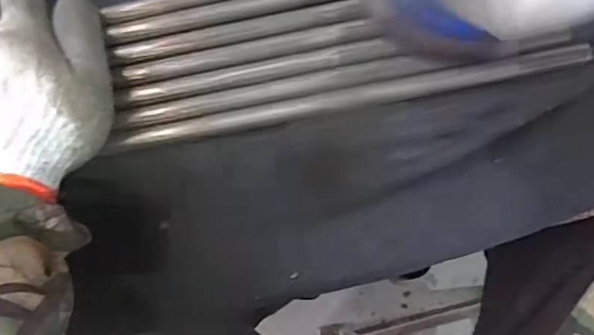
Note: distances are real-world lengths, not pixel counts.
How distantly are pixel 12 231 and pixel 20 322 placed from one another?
0.042m

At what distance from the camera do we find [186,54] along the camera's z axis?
12.87 inches

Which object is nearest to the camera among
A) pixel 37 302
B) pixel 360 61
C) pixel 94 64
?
pixel 37 302

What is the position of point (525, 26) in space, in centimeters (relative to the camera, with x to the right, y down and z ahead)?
(10.1, -6.2, 22.4)

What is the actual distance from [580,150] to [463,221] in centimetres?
8.3

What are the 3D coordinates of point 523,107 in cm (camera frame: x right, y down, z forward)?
(14.1, -3.7, 31.7)

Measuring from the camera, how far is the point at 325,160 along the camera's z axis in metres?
0.324

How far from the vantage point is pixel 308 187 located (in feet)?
1.067

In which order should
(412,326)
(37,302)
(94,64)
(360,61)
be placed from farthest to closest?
1. (412,326)
2. (360,61)
3. (94,64)
4. (37,302)

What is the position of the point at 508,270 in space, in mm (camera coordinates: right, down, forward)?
(184, 90, 445)

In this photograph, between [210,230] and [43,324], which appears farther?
[210,230]

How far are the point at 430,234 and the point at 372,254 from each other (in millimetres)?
38

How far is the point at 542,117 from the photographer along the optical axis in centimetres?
31.6

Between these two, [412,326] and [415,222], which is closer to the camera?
[415,222]

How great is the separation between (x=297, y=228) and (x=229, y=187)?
52 mm

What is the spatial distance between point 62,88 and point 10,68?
3.2 cm

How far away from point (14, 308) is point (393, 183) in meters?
0.219

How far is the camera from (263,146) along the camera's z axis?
0.326 metres

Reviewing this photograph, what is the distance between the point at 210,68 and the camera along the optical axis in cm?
32.9

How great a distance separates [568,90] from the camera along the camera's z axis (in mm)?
312

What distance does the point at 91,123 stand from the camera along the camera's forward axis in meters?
0.291

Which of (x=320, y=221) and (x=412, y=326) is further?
(x=412, y=326)

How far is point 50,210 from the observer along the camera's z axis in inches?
9.80
